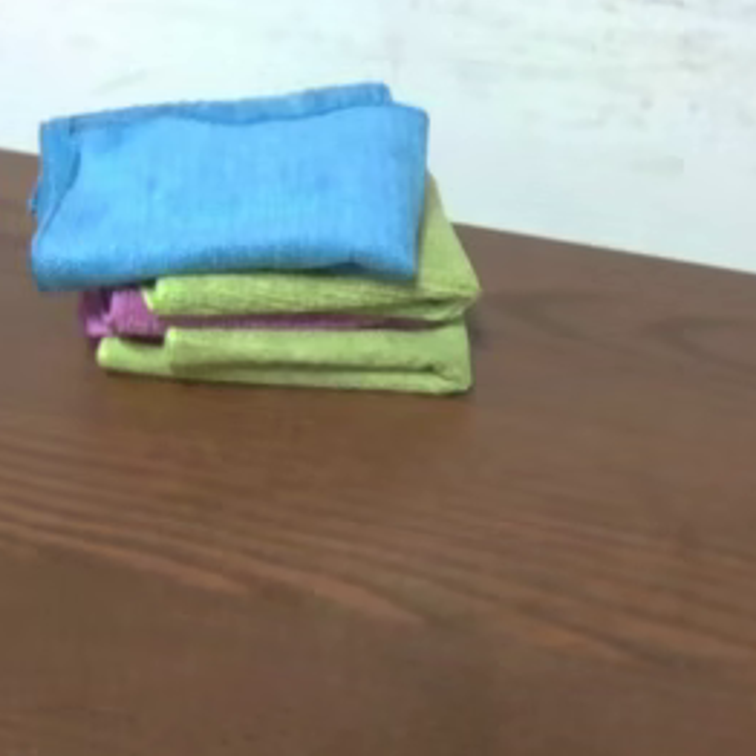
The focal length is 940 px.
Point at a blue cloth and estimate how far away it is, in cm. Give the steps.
Location: (264, 183)
Endpoints: (32, 194), (424, 178)
Span in the image = √((424 - 32)² + (194 - 178)²) = 392 px
Physical span ≈ 17.2 cm
Distance from the camera = focal length · physical span / span in the image = 940 · 17.2 / 392 = 41.2 cm
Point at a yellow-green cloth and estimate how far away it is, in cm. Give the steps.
Location: (362, 359)
Endpoints: (102, 368), (469, 357)
Span in the image = √((469 - 102)² + (368 - 357)²) = 367 px
Physical span ≈ 16.4 cm
Distance from the camera = focal length · physical span / span in the image = 940 · 16.4 / 367 = 42.0 cm
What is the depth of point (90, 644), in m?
0.304
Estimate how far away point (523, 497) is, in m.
0.393
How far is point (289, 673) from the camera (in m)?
0.306
